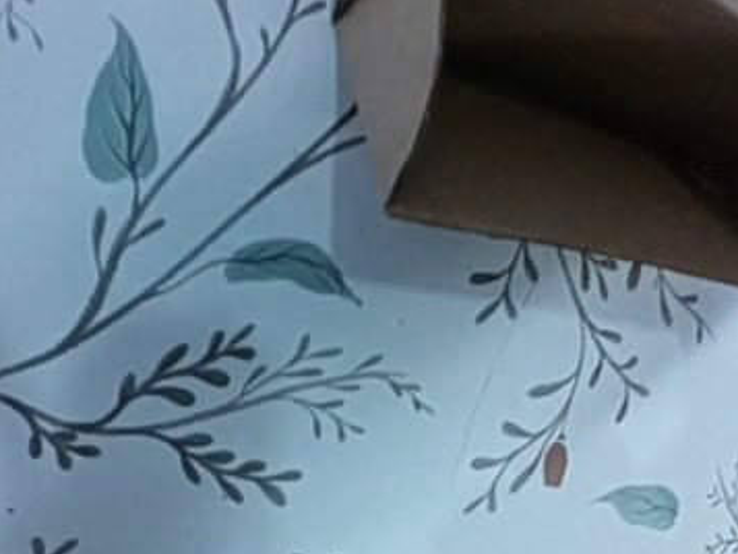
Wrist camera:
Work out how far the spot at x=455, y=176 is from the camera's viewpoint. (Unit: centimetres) 11.1 cm
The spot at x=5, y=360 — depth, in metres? 0.113 m
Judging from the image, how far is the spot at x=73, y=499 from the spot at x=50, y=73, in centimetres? 7.9 cm
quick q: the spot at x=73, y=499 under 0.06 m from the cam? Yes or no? no
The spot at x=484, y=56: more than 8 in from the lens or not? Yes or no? no
